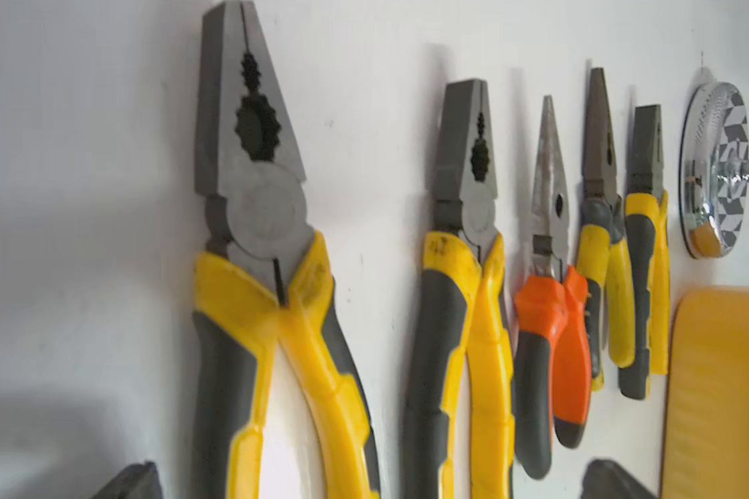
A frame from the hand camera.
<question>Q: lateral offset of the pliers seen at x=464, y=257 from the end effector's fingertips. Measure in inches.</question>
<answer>1.6 to the right</answer>
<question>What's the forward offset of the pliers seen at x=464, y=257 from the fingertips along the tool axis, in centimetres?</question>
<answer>7.1</answer>
